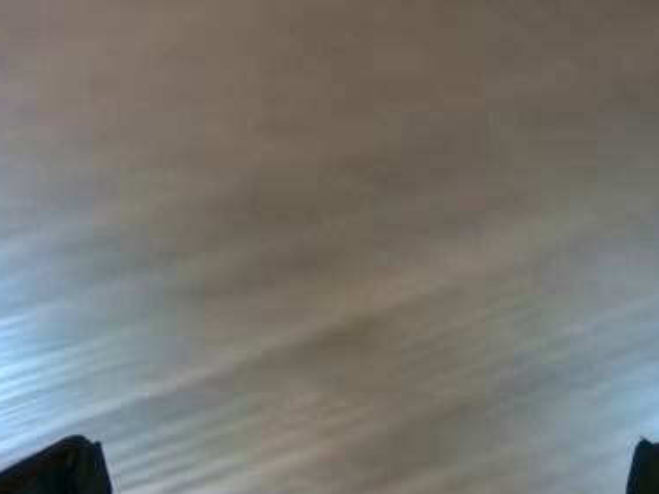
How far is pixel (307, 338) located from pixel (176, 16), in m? 0.096 m.
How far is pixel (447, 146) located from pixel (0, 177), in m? 0.122 m.
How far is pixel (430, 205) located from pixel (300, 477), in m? 0.083 m.
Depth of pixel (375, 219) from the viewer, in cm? 15.8 cm.
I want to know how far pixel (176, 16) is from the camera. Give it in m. 0.161 m.
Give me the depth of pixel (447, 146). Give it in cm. 15.8 cm.
